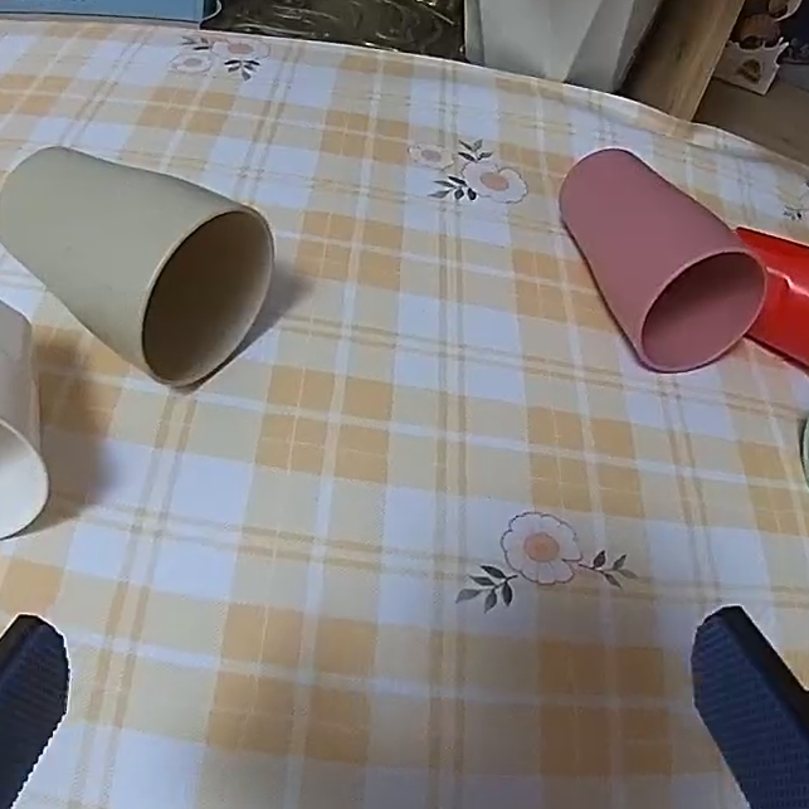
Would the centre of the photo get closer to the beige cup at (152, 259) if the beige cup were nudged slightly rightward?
yes
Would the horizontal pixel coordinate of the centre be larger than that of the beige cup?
yes
